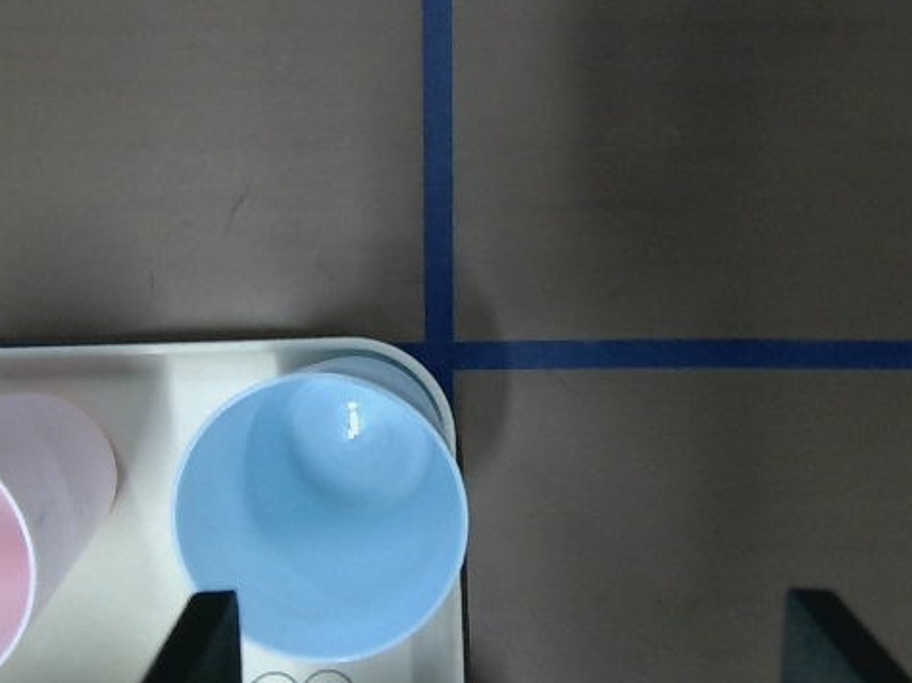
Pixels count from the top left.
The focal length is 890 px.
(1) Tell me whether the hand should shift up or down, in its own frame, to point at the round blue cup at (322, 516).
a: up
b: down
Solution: b
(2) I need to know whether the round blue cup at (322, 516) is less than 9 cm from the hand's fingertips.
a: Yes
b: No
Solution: b
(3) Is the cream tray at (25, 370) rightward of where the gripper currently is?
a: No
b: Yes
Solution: a
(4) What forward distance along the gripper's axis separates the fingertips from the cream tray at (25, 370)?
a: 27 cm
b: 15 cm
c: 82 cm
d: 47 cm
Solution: b
